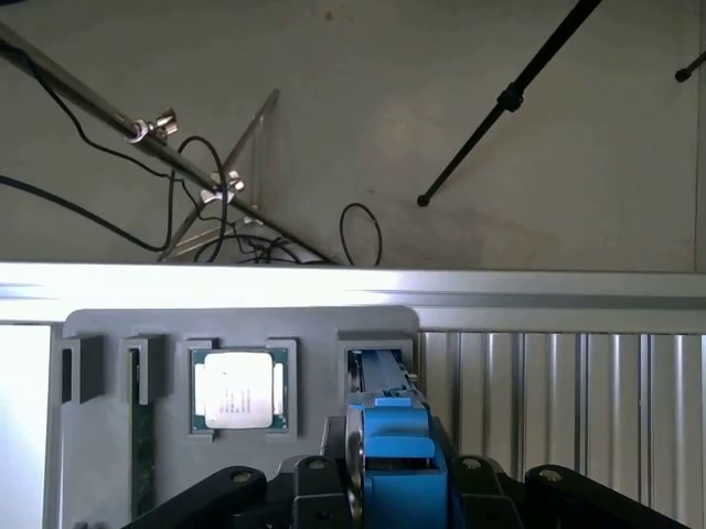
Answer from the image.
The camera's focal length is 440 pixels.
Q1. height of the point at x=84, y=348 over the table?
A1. 2.2 centimeters

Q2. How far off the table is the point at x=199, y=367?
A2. 1.8 centimeters

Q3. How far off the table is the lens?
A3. 26.5 centimeters

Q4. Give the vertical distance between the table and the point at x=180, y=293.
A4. 0.0 centimeters

